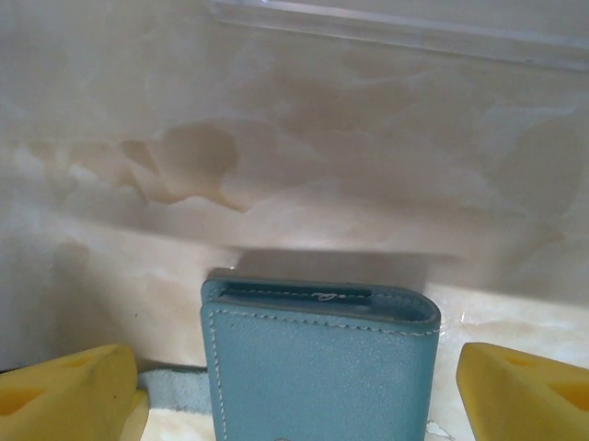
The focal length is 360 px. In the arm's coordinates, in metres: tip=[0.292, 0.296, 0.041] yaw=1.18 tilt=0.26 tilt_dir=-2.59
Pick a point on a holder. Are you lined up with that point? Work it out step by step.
Holder: at (317, 368)
Going straight down, the gripper lands at: (306, 332)
Offset right in the picture ≈ 0.004 m
Offset up in the picture ≈ -0.011 m
Picture right, in the arm's axes = (cos(yaw), sin(yaw)) = (cos(1.18), sin(1.18)) = (0.381, 0.925)
Picture up, in the arm's axes = (-sin(yaw), cos(yaw)) = (-0.925, 0.381)
Move = offset right × picture right + offset up × picture up = 0.004 × (0.381, 0.925) + (-0.011) × (-0.925, 0.381) = (0.012, 0.000) m
New position = tip + move = (0.292, 0.296) + (0.012, 0.000) = (0.304, 0.296) m
Distance to move = √(0.012² + 0.000²) = 0.012 m
Lined up (within 0.02 m)? 0.012 < 0.02, so yes
